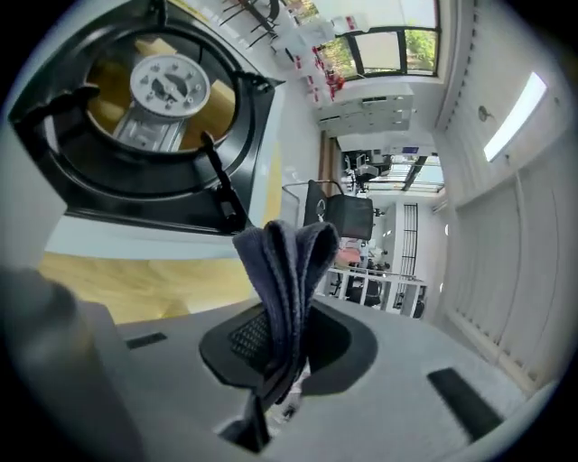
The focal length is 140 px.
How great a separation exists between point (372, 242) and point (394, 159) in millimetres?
3340

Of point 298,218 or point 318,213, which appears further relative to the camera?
point 298,218

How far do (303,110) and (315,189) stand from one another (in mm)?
1681

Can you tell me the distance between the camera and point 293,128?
1650 millimetres

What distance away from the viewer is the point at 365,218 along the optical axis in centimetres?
139.9

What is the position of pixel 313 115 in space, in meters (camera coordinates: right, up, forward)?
(0.453, 2.149, 2.157)

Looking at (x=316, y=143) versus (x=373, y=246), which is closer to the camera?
(x=316, y=143)

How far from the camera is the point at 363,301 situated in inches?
75.62

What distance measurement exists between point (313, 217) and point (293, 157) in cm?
97.8

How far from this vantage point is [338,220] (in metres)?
1.446

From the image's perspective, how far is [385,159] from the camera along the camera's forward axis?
3477mm

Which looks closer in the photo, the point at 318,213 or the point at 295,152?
the point at 318,213

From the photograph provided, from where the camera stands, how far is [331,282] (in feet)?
9.722

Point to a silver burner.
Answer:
(167,86)

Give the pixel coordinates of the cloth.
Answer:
(287, 263)

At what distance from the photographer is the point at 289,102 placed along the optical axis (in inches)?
59.70

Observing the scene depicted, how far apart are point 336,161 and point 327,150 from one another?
36.0cm

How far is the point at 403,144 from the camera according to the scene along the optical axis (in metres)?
2.712

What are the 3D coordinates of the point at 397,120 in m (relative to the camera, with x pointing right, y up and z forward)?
(2.051, 2.026, 1.766)

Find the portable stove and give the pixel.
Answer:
(136, 172)
